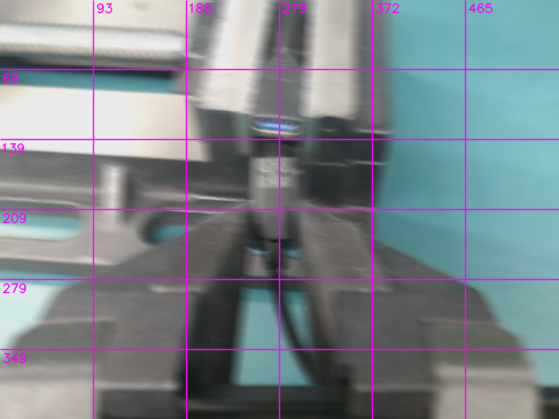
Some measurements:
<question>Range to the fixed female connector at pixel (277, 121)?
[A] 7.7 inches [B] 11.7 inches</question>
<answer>[A] 7.7 inches</answer>
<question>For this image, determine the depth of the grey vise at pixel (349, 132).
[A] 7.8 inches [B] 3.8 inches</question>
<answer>[A] 7.8 inches</answer>
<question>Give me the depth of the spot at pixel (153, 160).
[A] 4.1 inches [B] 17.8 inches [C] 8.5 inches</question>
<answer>[C] 8.5 inches</answer>
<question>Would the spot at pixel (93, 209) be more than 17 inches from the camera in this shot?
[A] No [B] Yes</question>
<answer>[A] No</answer>
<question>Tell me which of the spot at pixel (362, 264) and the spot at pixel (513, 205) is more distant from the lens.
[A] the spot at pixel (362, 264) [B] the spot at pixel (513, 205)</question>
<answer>[B] the spot at pixel (513, 205)</answer>
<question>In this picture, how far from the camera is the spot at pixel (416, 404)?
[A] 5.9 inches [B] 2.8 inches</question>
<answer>[B] 2.8 inches</answer>
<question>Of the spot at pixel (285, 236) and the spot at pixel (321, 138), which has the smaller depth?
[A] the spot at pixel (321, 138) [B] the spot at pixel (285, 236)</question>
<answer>[B] the spot at pixel (285, 236)</answer>
